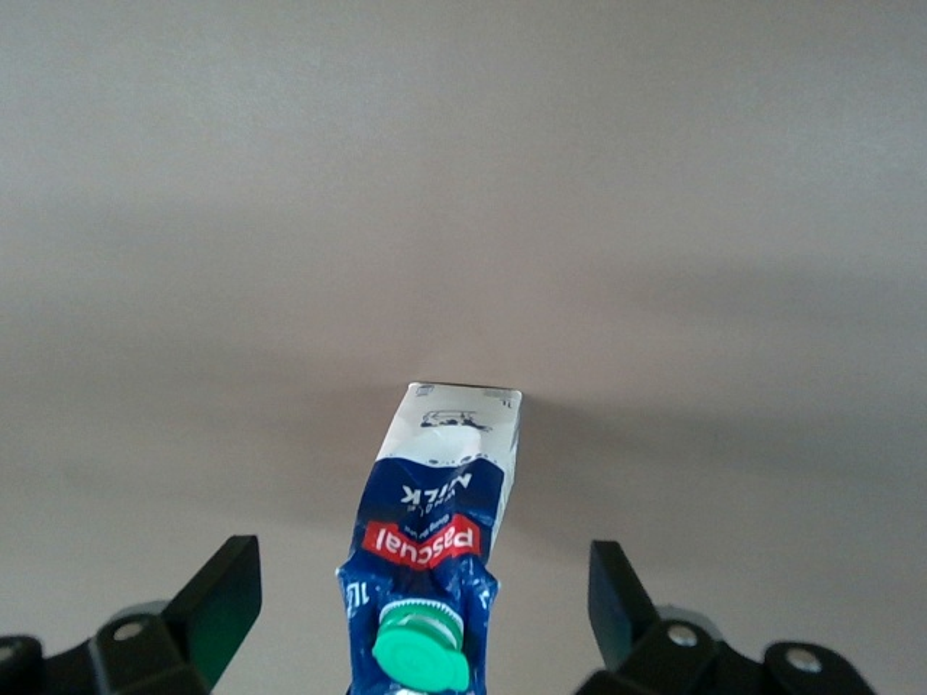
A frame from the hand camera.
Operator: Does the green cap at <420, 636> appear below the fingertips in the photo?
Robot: Yes
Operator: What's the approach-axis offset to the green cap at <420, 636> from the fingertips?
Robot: About 21mm
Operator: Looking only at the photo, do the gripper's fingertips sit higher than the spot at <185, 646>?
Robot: Yes
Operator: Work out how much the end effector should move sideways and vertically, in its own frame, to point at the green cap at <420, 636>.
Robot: Left 5mm and down 41mm
